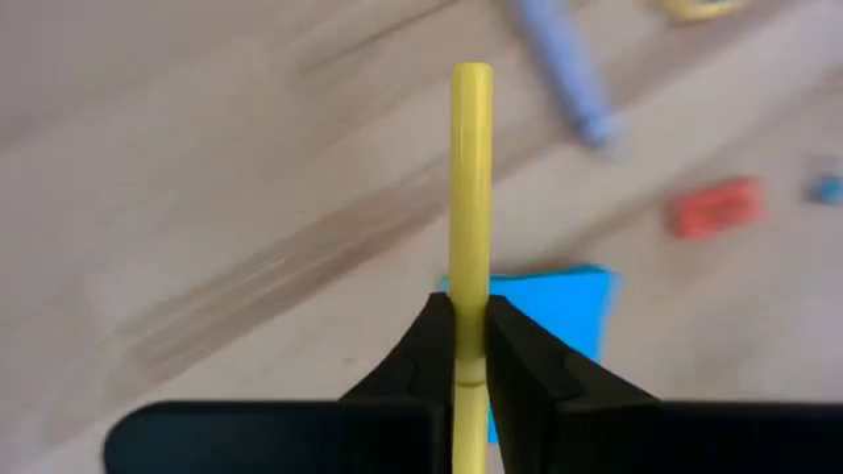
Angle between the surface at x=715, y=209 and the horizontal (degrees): 2
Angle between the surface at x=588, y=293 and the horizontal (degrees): 6
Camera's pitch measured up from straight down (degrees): 16
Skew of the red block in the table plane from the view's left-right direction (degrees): 14
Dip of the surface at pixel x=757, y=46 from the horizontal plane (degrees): 0
